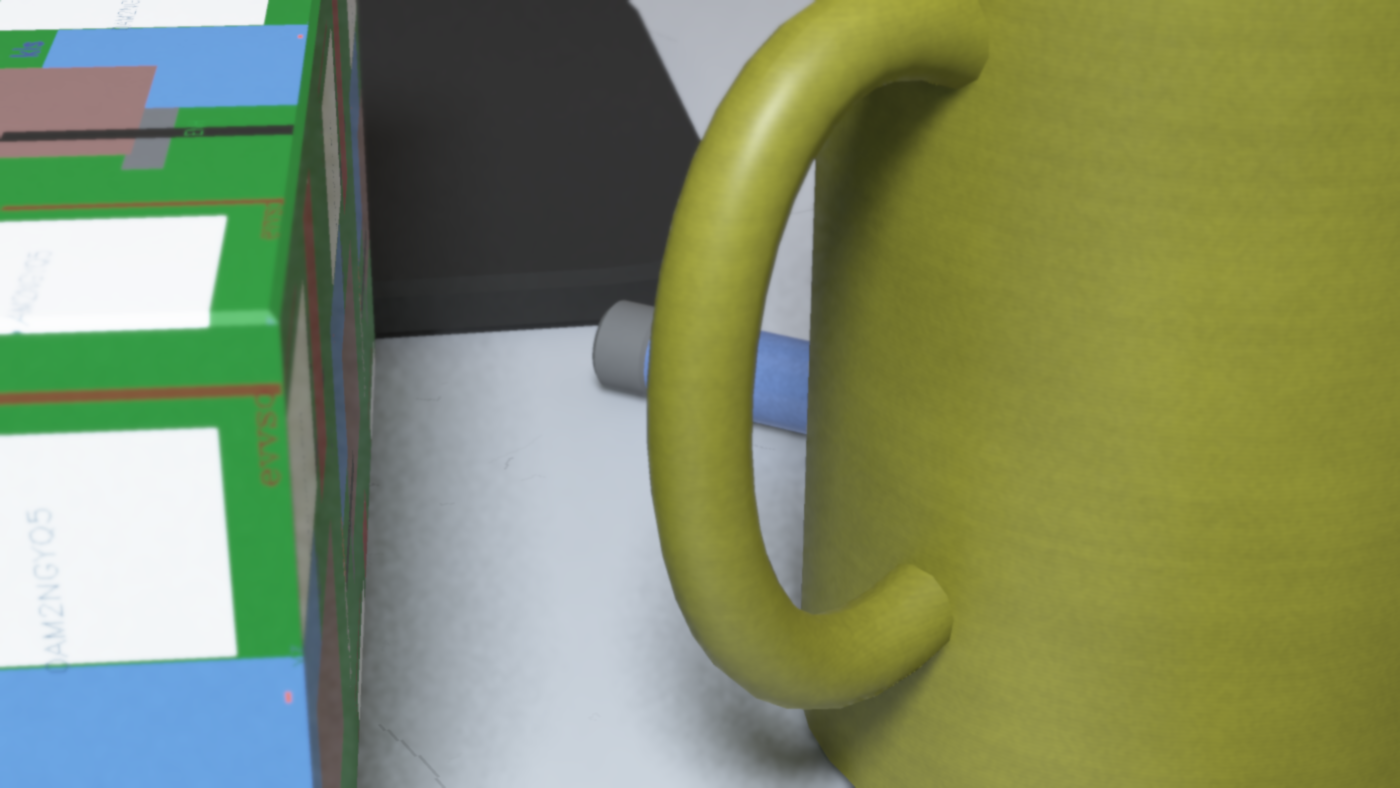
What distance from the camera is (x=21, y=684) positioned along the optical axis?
201mm

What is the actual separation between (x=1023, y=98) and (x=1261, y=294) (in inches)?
1.14

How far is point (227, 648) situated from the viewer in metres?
0.201

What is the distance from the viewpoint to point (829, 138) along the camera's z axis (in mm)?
260

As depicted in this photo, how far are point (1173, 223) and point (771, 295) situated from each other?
0.183 metres

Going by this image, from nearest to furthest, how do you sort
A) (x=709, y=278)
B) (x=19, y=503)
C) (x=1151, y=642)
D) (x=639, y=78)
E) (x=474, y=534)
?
1. (x=19, y=503)
2. (x=709, y=278)
3. (x=1151, y=642)
4. (x=474, y=534)
5. (x=639, y=78)

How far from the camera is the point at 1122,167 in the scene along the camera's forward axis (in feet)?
0.755

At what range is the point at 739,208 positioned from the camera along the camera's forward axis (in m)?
0.218

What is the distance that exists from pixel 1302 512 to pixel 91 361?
4.72 inches

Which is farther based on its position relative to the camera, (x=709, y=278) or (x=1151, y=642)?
(x=1151, y=642)

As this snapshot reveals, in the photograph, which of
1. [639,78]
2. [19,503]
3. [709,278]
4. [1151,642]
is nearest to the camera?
[19,503]

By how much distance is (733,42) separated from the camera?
20.96 inches

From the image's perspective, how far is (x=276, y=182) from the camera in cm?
21.4

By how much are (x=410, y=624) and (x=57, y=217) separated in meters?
0.119

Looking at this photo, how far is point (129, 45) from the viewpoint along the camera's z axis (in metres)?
0.247

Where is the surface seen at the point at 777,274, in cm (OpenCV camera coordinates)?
(1.3, -2.0, 41.9)

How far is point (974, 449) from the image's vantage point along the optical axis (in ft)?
0.821

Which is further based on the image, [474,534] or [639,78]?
[639,78]

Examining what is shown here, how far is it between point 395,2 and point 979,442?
30.1 cm

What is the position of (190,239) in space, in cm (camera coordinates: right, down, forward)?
(-4.2, -1.3, 20.2)

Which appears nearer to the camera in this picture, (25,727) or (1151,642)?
(25,727)

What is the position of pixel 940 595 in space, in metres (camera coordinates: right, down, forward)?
(0.025, 0.021, 0.259)

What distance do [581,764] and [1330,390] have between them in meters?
0.100
